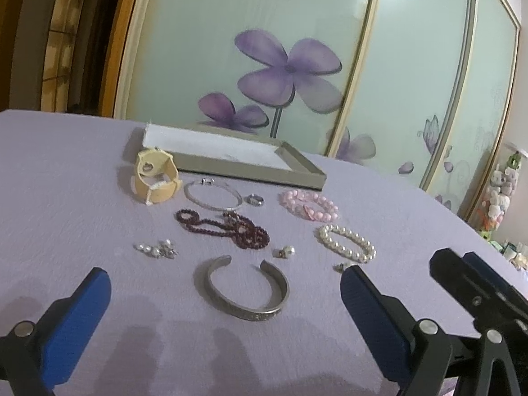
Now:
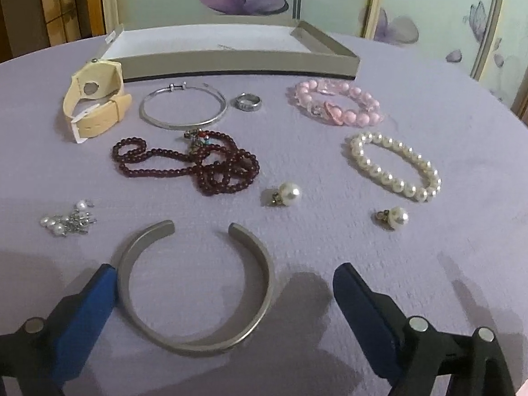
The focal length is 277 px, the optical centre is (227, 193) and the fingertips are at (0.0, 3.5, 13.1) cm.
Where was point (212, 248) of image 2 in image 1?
[252, 273]
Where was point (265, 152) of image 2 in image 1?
[270, 230]
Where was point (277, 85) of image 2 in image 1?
[272, 191]
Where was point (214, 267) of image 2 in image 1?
[254, 282]
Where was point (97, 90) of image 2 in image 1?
[151, 170]
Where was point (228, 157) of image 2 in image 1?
[251, 230]
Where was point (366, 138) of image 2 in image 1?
[329, 228]
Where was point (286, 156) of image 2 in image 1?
[282, 234]
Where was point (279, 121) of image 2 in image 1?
[275, 214]
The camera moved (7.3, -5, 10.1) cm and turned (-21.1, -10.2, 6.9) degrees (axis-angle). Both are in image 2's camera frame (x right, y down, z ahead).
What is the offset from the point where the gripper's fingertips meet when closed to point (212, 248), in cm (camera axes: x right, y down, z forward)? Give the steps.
Match in image 1: (252, 273)
Lens distortion: small
With the camera's turn undone = (252, 273) rotated by (21.1, 10.2, -6.9) degrees = (305, 163)
Parallax in x = 305 − 212 = 93 px
Pixels from centre = 305 − 227 = 78 px
Depth = (focal length × move right − pixels from centre × move ahead) ÷ parallax = (277 × 7.3 − 78 × 10.1) ÷ 93 = (2022.1 − 787.8) ÷ 93 = 1234.3 ÷ 93 = 13.3 cm
Right of the camera = (x − centre x) × depth ÷ focal length = (212 − 227) × 13.3 ÷ 277 = -0.7 cm
Down from the camera = (y − centre y) × depth ÷ focal length = (248 − 193) × 13.3 ÷ 277 = 2.6 cm
From the fingertips = (right, down, depth) − fingertips = (-0.7, 2.6, 13.3) − (0.0, 3.5, 13.1) = (-0.7, -0.9, 0.2) cm
Would closing now pinch that exact spot? yes
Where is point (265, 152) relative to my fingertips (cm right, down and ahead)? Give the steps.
Match in image 1: (270, 230)
Lens distortion: small
With the camera's turn undone = (270, 230) rotated by (21.1, 10.2, -6.9) degrees = (323, 117)
Parallax in x = 323 − 265 = 58 px
Pixels from centre = 323 − 227 = 96 px
Depth = (focal length × move right − pixels from centre × move ahead) ÷ parallax = (277 × 7.3 − 96 × 10.1) ÷ 58 = (2022.1 − 969.6) ÷ 58 = 1052.5 ÷ 58 = 18.1 cm
Right of the camera = (x − centre x) × depth ÷ focal length = (265 − 227) × 18.1 ÷ 277 = 2.5 cm
Down from the camera = (y − centre y) × depth ÷ focal length = (152 − 193) × 18.1 ÷ 277 = -2.7 cm
From the fingertips = (right, down, depth) − fingertips = (2.5, -2.7, 18.1) − (0.0, 3.5, 13.1) = (2.5, -6.2, 5.0) cm
Would closing now pinch that exact spot? no
